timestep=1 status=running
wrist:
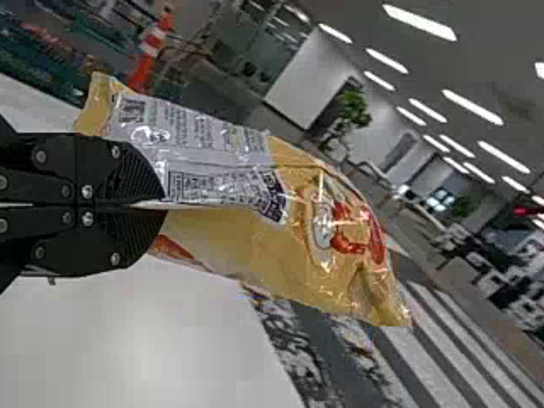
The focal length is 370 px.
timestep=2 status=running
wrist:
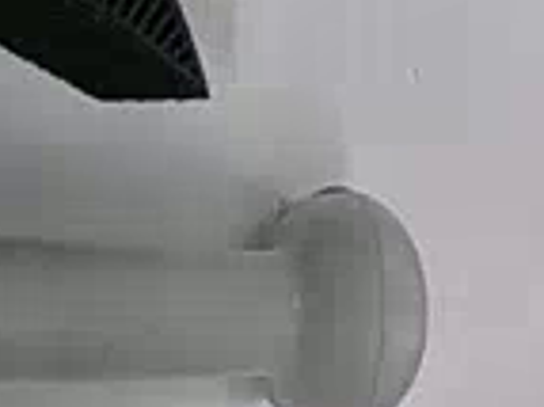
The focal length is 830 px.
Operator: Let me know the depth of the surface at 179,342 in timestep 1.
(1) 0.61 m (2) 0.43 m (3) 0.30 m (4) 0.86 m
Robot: 2
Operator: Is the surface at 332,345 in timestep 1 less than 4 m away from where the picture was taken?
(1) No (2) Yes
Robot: 2
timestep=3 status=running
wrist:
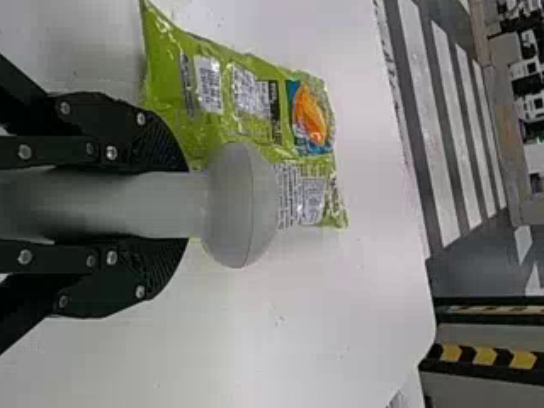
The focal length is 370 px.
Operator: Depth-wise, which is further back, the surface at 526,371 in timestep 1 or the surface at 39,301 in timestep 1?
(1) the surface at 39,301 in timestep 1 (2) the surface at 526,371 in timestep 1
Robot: 2
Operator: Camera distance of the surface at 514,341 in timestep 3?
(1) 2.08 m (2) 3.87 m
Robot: 1
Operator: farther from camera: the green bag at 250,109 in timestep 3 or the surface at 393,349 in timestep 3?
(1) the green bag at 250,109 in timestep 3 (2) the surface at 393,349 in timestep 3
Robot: 2
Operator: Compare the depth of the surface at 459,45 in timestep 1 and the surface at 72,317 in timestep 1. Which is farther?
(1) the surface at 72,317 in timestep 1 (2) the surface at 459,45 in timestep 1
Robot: 2
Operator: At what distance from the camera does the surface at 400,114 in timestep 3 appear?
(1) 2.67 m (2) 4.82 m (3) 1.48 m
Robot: 1
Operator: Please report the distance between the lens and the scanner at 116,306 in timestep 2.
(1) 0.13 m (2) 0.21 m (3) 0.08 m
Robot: 2
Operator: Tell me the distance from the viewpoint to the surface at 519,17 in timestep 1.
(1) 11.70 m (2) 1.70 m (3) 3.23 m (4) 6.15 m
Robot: 3
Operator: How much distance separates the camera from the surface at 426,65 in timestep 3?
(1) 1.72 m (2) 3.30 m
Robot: 2
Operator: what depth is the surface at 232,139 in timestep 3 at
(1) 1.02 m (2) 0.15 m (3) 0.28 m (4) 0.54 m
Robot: 3
